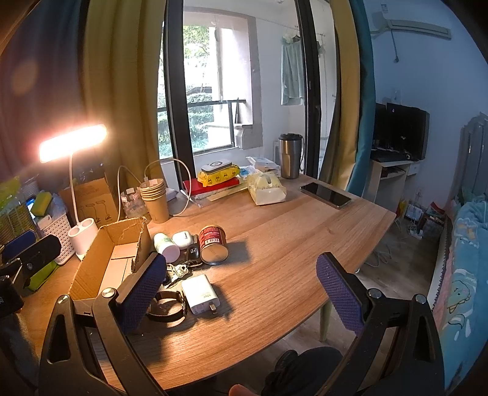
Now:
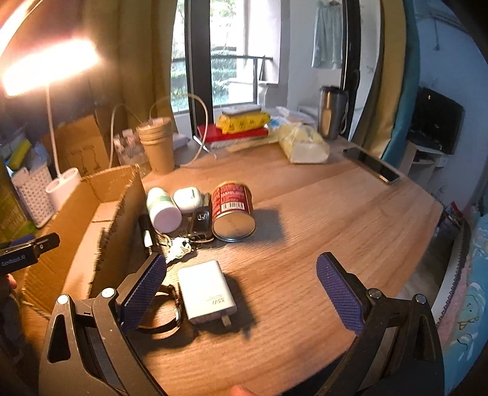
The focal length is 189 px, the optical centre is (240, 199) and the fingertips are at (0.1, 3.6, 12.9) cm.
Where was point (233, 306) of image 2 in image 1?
[216, 298]
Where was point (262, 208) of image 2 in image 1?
[234, 241]
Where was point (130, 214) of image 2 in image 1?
[144, 251]
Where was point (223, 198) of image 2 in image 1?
[206, 237]
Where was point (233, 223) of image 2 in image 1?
[213, 251]
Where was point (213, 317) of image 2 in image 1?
[205, 307]
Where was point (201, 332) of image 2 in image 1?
[199, 319]
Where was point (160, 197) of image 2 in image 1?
[164, 239]
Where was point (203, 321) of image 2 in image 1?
[200, 310]
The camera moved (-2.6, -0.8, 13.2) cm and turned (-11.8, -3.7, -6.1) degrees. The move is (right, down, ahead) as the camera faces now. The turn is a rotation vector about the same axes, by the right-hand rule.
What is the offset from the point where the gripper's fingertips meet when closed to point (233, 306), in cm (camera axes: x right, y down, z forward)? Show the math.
Same point in image 1: (216, 298)
Lens distortion: noticeable, but triangulation still works here
Without the rotation = (216, 298) rotated by (11.8, 3.7, 6.1) degrees = (222, 250)
Disparity in y = 250 - 306 = -56 px
Pixels from centre = 250 - 199 = 51 px
Depth = (focal length * move down - pixels from centre * move ahead) / disparity = (189 * (-0.8) - 51 * 13.2) / (-56) = (-151.2 - 673.2) / (-56) = -824.4 / (-56) = 14.7 cm
Right of the camera: about -0.7 cm
Down from the camera: about 9.4 cm
Offset = (right, down, depth) - fingertips = (-0.7, 9.4, 14.7) - (0.1, 3.6, 12.9) = (-0.8, 5.8, 1.8) cm
Between the fingers? no
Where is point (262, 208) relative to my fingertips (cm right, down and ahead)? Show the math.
Same point in image 1: (234, 241)
Lens distortion: small
Without the rotation = (234, 241) rotated by (11.8, 3.7, 6.1) degrees = (244, 201)
Disparity in x = 244 - 262 = -18 px
Pixels from centre = 244 - 240 = 4 px
Depth = (focal length * move right - pixels from centre * move ahead) / disparity = (189 * (-2.6) - 4 * 13.2) / (-18) = (-491.4 - 52.8) / (-18) = -544.2 / (-18) = 30.2 cm
Right of the camera = (x - centre x) * depth / focal length = (262 - 240) * 30.2 / 189 = 3.5 cm
Down from the camera = (y - centre y) * depth / focal length = (208 - 199) * 30.2 / 189 = 1.4 cm
Offset = (right, down, depth) - fingertips = (3.5, 1.4, 30.2) - (0.1, 3.6, 12.9) = (3.4, -2.2, 17.3) cm
Between the fingers? no
